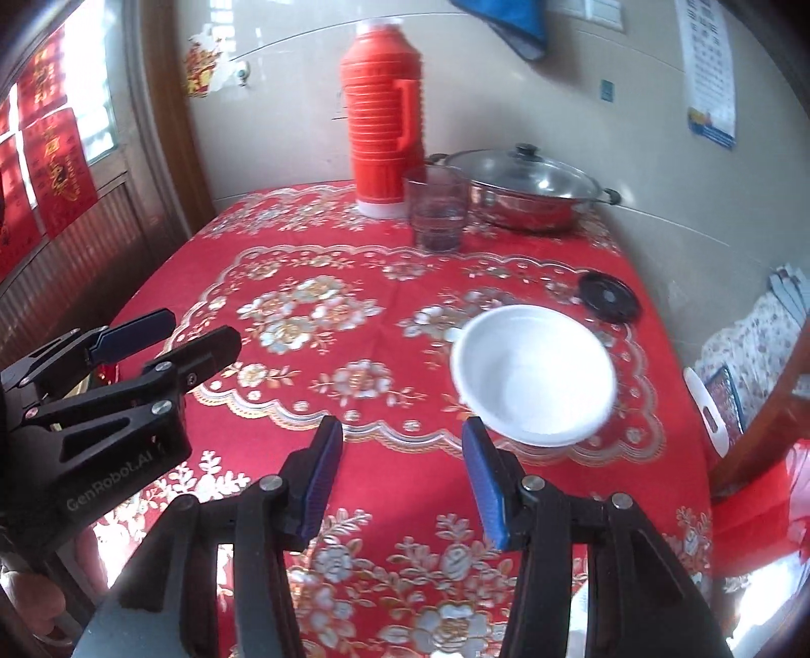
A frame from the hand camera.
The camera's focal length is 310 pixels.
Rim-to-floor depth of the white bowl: 4 centimeters
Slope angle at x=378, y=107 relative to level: 89°
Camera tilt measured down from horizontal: 46°
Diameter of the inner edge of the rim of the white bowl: 12 centimeters
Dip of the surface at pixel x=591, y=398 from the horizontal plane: 64°
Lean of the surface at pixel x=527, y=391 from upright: 86°
